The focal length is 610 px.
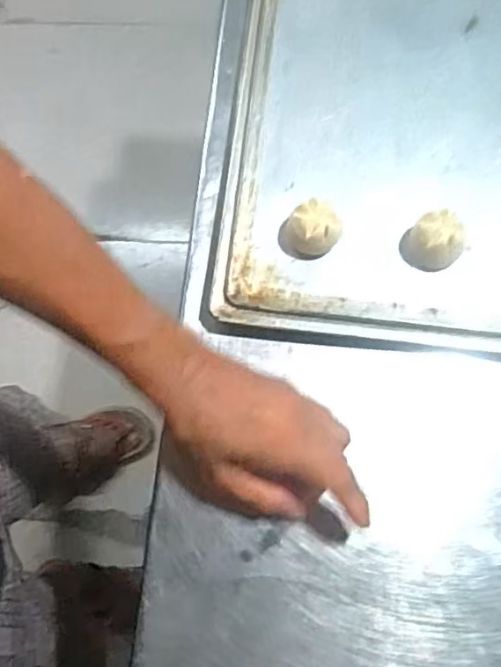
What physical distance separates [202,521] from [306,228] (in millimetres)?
215

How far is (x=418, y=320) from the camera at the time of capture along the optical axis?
43.6cm

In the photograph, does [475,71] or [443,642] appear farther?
[475,71]

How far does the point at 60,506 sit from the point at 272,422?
0.93 metres

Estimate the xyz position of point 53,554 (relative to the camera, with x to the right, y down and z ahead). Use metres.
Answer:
(-0.370, 0.410, 1.166)

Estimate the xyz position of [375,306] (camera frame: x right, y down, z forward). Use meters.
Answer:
(0.089, -0.020, 0.438)

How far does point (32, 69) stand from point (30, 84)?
0.04 metres

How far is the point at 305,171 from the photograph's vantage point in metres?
0.47

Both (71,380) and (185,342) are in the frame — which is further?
(71,380)

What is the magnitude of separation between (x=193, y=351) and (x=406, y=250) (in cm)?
17.5

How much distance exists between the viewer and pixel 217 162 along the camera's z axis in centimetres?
48.3

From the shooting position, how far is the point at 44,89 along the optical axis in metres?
1.45

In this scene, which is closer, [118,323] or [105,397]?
[118,323]

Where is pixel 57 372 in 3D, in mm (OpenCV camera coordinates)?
(-447, 88, 1401)

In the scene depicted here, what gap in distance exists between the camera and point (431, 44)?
1.610ft

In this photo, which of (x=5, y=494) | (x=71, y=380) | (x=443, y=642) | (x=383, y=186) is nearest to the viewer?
(x=443, y=642)

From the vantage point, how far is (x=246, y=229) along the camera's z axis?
17.91 inches

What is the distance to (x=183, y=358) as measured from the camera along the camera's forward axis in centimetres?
39.2

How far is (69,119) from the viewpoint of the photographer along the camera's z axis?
1447 millimetres

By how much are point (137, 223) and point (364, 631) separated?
1.07 meters

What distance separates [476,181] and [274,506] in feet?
0.93

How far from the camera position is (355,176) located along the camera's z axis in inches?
18.41

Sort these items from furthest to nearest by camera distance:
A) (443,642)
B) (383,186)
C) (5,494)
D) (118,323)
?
(5,494) > (383,186) > (443,642) > (118,323)
